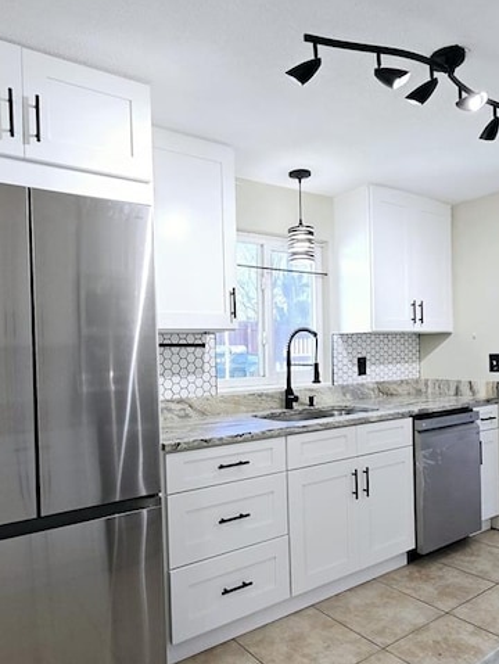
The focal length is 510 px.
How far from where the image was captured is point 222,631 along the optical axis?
2223mm

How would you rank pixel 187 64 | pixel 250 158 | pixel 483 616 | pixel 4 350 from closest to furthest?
1. pixel 4 350
2. pixel 187 64
3. pixel 483 616
4. pixel 250 158

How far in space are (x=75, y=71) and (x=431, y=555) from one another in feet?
10.5

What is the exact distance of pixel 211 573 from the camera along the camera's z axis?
2128 millimetres

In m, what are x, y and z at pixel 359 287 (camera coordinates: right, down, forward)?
(0.75, -0.29, 3.45)

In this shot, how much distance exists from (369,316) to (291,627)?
1.92 m

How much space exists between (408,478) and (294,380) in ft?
3.12

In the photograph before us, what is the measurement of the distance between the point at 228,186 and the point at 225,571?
1893 millimetres

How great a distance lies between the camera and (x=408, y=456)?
2939mm

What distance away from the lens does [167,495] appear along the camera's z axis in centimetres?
203

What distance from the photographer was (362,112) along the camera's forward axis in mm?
2400

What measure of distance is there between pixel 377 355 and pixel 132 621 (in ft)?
8.68

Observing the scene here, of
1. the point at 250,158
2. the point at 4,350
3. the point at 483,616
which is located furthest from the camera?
the point at 250,158

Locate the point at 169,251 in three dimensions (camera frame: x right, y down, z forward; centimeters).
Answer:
(-39, -38, 248)

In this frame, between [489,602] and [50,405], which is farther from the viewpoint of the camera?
[489,602]

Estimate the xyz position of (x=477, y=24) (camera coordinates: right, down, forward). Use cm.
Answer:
(78, -104, 179)

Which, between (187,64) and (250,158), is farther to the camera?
(250,158)

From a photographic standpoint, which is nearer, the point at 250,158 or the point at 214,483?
the point at 214,483

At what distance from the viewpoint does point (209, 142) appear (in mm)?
2662

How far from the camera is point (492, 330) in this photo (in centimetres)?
359

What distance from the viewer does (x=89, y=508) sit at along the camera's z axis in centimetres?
171

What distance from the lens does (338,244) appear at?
11.9 feet

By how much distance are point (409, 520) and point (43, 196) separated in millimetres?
2574
